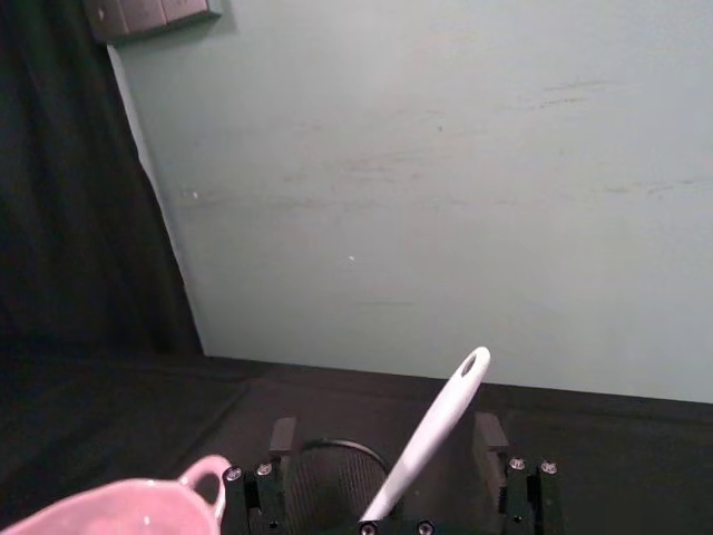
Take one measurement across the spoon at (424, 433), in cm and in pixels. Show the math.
Real size ≈ 1.3 cm
Endpoints: (416, 428), (440, 444)
Size in the image = √((440 - 416)² + (444 - 428)²) = 29 px
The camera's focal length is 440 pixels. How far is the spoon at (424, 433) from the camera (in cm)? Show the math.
Depth = focal length · real size / size in the image = 440 · 1.3 / 29 = 19.7 cm
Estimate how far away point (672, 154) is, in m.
0.583
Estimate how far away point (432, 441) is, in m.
0.192
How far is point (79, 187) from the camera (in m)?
0.825
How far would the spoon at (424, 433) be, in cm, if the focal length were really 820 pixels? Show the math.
Depth = focal length · real size / size in the image = 820 · 1.3 / 29 = 36.8 cm
